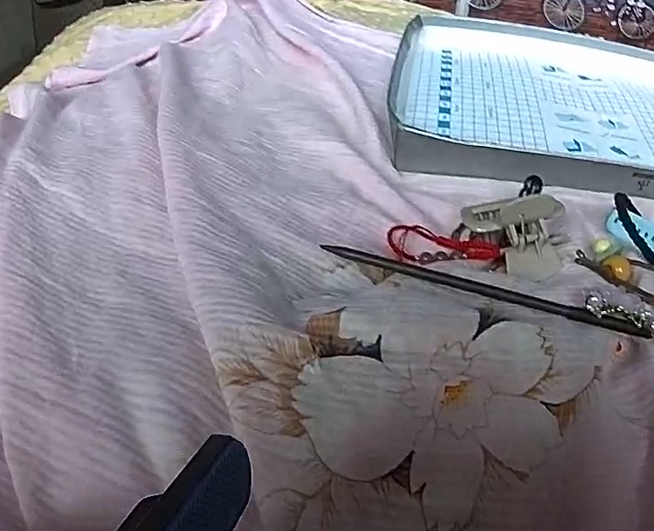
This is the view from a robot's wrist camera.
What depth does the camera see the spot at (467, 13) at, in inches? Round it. 42
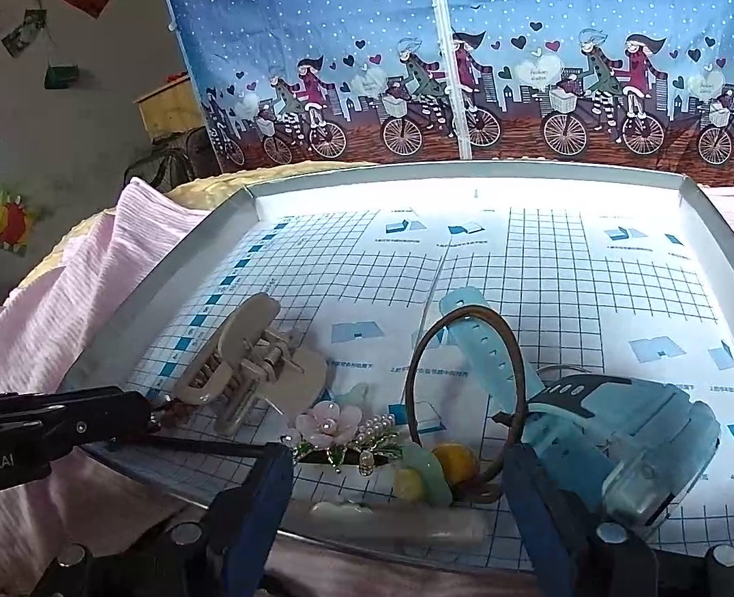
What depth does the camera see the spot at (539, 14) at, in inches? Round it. 25
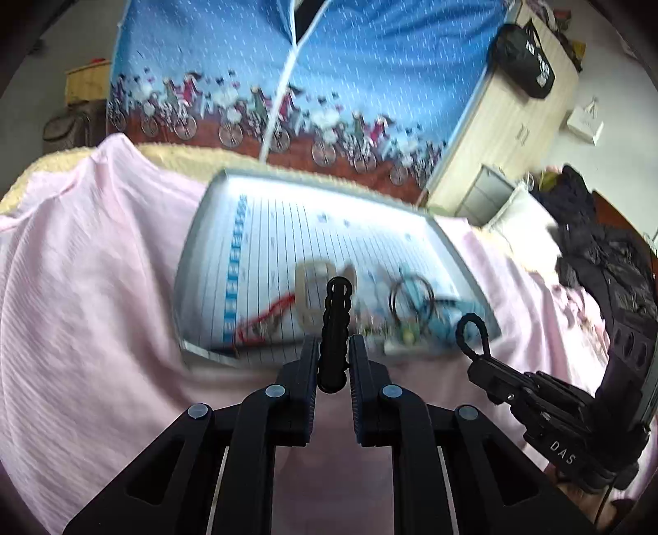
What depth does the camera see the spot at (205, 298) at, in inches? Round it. 8
